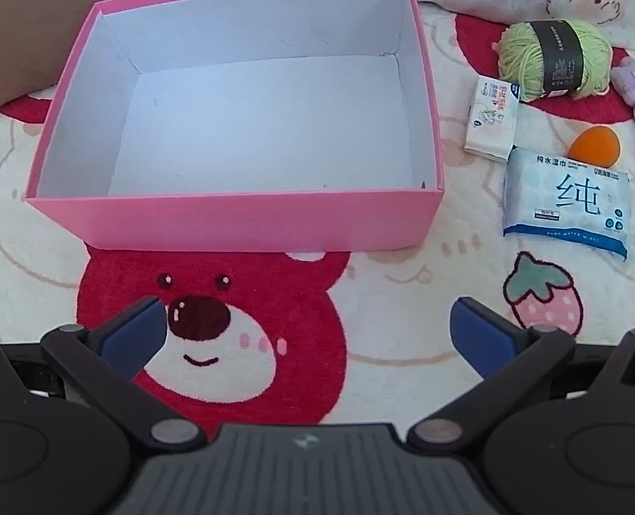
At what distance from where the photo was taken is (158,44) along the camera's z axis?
38.6 cm

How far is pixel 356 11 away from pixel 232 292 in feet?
0.867

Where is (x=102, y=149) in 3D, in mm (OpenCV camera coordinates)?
(-198, -95, 372)

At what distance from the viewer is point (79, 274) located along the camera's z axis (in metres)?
0.364

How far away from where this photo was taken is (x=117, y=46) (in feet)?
1.236

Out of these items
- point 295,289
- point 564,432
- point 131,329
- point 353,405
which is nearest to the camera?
point 564,432

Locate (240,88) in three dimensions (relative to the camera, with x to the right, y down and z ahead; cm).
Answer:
(-7.5, -16.3, 41.0)

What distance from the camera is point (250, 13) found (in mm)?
354

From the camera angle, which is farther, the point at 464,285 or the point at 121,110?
the point at 121,110

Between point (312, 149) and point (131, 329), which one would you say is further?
point (312, 149)

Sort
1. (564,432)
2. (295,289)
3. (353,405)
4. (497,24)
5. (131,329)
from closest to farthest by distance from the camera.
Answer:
(564,432) → (131,329) → (353,405) → (295,289) → (497,24)

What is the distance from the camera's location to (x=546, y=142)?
0.369 meters

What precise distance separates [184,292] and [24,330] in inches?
6.53

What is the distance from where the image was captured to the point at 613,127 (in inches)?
14.44

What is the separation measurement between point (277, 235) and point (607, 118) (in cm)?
34.7

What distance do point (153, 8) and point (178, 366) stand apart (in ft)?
1.018

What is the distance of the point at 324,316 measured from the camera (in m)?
0.341

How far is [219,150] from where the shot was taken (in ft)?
1.283

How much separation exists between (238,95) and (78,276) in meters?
0.229

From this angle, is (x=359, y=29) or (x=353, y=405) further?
(x=359, y=29)

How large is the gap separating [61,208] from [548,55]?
419 millimetres

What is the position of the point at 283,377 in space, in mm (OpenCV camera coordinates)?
(-24, 89, 326)

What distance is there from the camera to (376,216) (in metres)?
0.286
